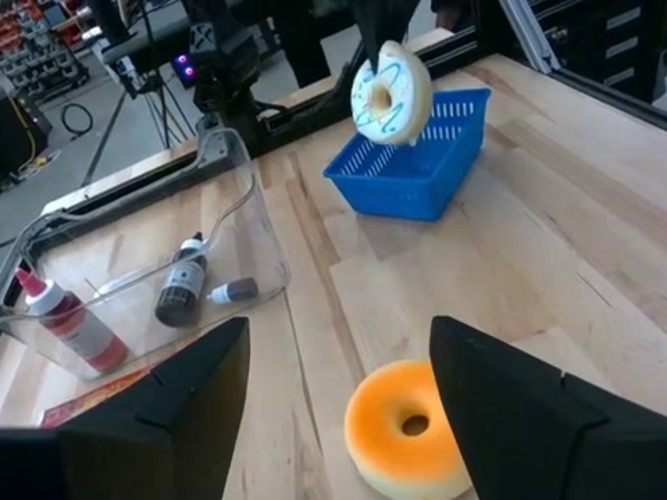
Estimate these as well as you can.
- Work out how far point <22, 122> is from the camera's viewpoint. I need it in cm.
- roughly 382.2 cm
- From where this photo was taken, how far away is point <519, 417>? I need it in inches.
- roughly 2.9 in
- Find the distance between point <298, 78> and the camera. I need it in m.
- roughly 0.980 m
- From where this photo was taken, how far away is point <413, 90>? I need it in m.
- roughly 0.356 m
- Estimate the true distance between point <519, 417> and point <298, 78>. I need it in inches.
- roughly 39.2 in
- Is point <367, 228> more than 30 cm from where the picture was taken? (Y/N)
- Y
